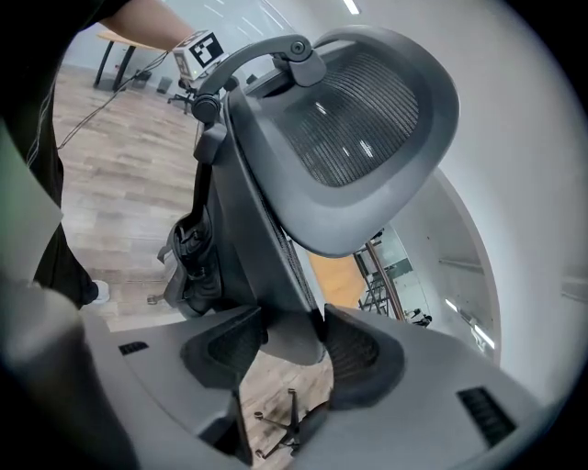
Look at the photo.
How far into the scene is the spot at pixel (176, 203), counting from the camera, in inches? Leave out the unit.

39.1

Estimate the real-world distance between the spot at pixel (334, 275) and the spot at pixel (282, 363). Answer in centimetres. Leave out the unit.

96.6

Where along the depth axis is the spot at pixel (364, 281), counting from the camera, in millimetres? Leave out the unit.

1500

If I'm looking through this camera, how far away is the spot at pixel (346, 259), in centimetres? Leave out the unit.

130.6

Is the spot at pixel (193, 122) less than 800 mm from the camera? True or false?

false

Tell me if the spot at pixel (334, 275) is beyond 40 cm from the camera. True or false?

true

